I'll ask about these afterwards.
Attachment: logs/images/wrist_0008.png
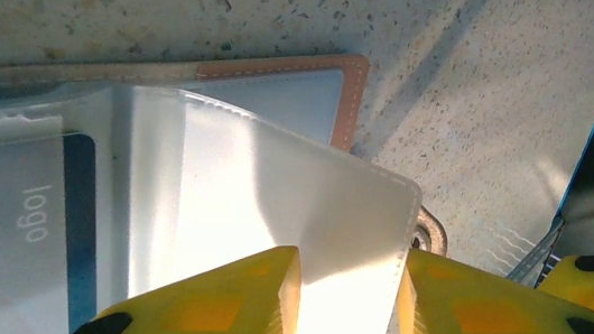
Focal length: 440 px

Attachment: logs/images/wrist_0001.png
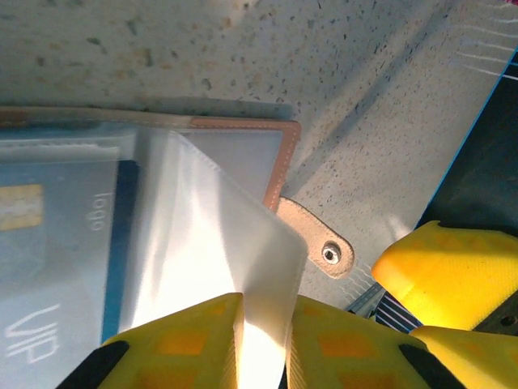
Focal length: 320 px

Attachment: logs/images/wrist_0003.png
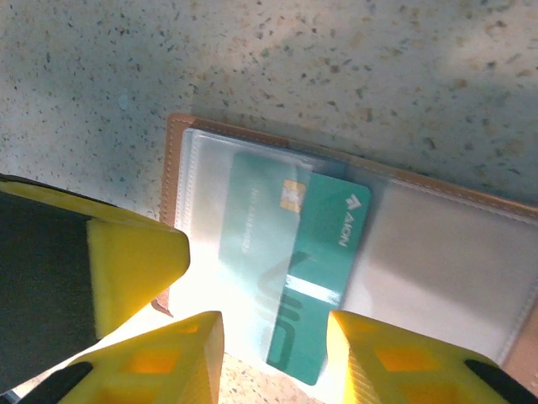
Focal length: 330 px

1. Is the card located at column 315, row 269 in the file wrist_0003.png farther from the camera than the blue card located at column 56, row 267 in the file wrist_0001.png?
yes
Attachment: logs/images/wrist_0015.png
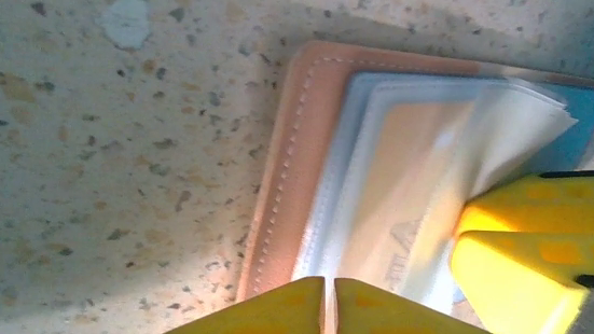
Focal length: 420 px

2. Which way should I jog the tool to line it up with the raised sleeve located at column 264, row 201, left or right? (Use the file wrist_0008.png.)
left
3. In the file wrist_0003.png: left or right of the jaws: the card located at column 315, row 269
right
